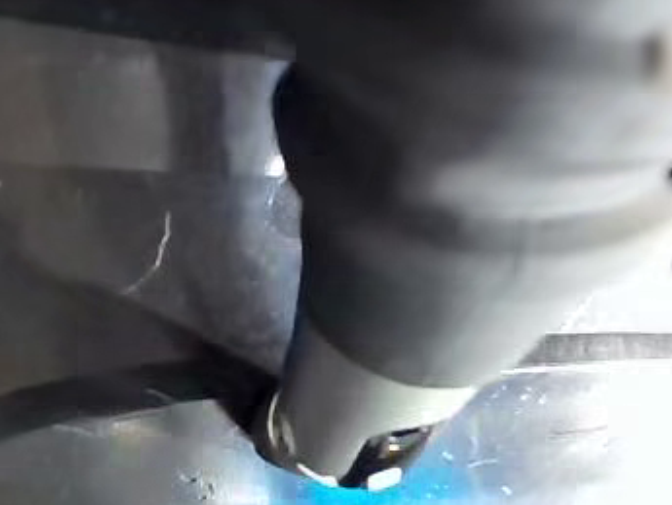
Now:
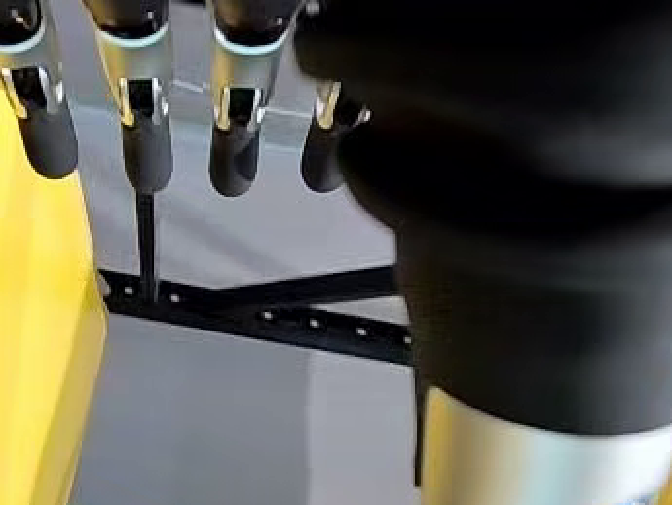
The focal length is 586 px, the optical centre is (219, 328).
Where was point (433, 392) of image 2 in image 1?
on the gripper
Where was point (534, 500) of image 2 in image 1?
moved
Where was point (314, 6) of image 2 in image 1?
on the gripper
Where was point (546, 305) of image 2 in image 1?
on the gripper
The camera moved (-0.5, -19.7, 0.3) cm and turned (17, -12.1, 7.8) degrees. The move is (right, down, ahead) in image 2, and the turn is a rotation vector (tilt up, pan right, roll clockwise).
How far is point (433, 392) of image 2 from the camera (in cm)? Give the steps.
Match in image 1: it moves with the camera, so can't triangulate
Depth ≈ 6.9 cm
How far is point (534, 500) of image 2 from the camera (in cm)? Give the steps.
Match in image 1: it moved, so can't triangulate
Depth ≈ 6.6 cm
